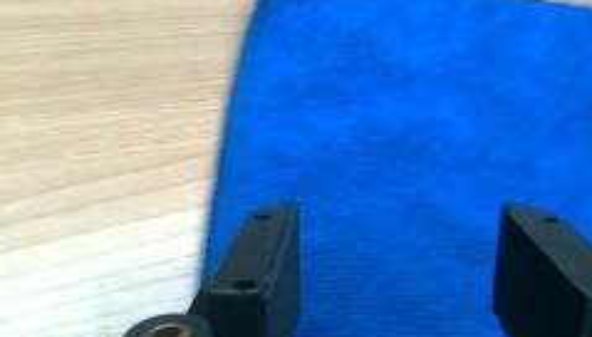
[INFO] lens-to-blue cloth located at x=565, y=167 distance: 182 millimeters
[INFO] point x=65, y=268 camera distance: 144 millimeters
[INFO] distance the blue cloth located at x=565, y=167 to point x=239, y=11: 134 millimeters
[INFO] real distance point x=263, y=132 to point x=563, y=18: 147 millimeters
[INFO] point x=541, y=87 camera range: 203 millimeters
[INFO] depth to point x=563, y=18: 229 millimeters
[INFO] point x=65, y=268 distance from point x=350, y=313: 76 millimeters
